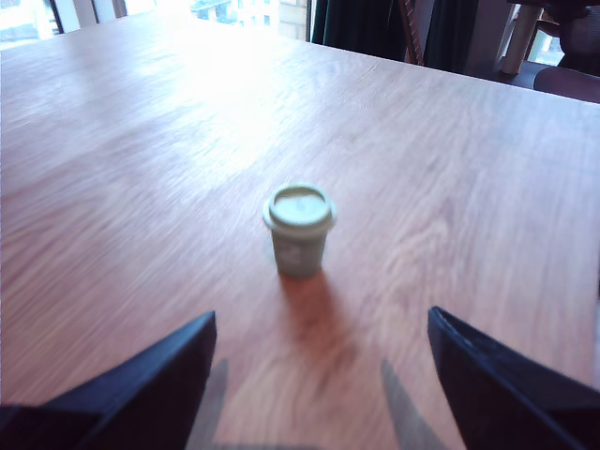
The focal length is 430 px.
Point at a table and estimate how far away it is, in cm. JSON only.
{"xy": [141, 141], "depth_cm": 33.8}
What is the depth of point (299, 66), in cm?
48.2
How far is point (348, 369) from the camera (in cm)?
18.6
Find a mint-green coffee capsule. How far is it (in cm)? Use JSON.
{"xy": [300, 230], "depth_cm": 20.0}
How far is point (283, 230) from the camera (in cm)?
20.1
